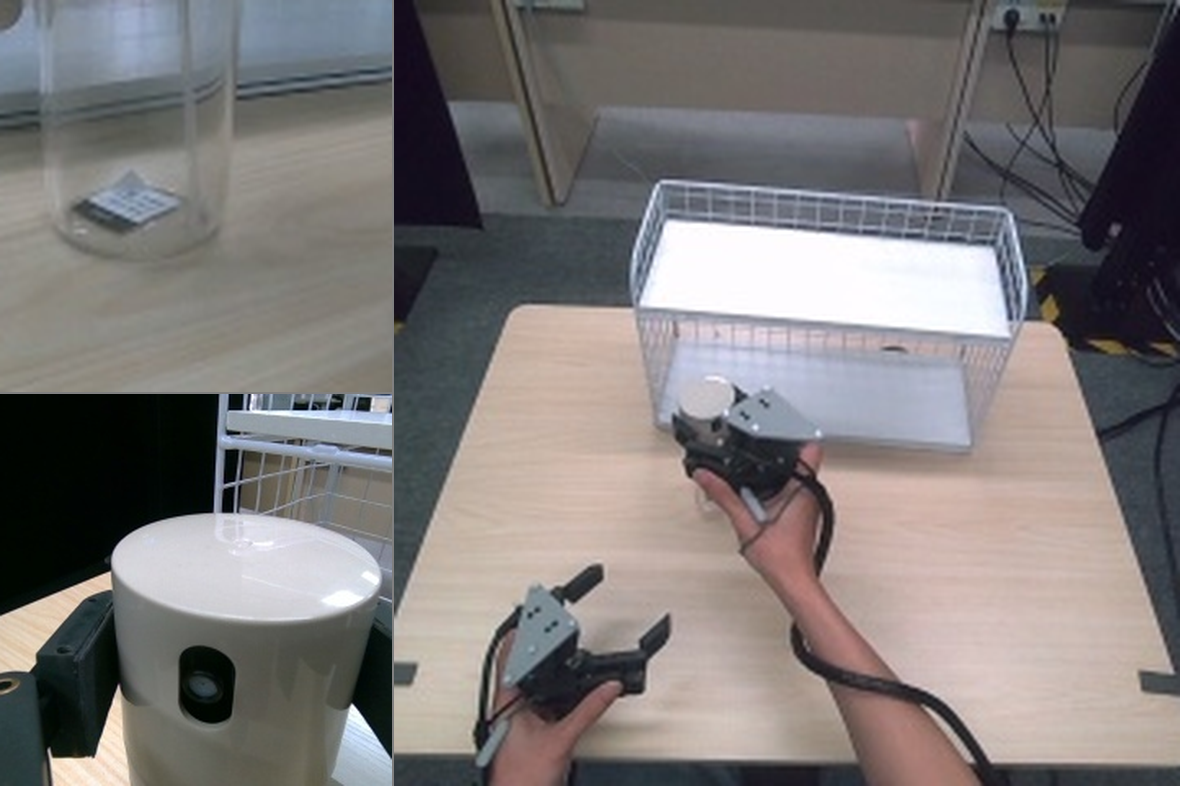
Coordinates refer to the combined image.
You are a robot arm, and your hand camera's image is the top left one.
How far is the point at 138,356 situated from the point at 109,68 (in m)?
0.081

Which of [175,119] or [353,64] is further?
[353,64]

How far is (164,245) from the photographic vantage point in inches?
10.04

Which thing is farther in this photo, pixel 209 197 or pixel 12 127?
pixel 12 127

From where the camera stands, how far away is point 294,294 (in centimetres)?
24.0

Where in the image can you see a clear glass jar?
[131, 72]

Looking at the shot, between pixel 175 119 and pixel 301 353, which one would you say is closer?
pixel 301 353

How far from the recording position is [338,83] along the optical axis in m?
0.415

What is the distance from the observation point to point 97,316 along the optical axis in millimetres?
225

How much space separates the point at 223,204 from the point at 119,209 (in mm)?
38

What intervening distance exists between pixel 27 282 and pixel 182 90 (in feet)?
0.237

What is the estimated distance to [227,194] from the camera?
0.297m

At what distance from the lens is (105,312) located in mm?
227

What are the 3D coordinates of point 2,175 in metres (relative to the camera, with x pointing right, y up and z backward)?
(-0.070, 0.007, -0.301)

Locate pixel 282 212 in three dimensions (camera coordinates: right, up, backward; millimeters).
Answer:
(32, -6, -288)

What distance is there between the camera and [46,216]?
276 mm

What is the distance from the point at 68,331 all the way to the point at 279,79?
0.215 metres

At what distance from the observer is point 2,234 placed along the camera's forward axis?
26.3cm
